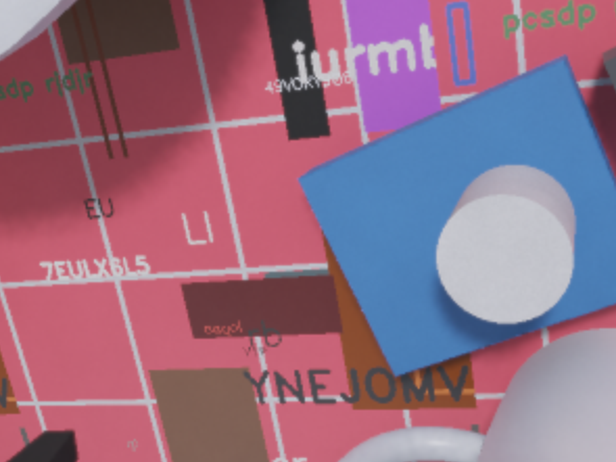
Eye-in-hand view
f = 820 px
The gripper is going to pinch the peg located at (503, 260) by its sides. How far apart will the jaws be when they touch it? 0.032 meters
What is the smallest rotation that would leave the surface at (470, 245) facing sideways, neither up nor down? 90 deg
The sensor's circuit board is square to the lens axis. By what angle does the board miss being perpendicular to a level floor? 64 deg
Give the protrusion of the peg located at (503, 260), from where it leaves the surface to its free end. 0.031 meters
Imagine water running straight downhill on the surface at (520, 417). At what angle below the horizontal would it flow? 87 deg
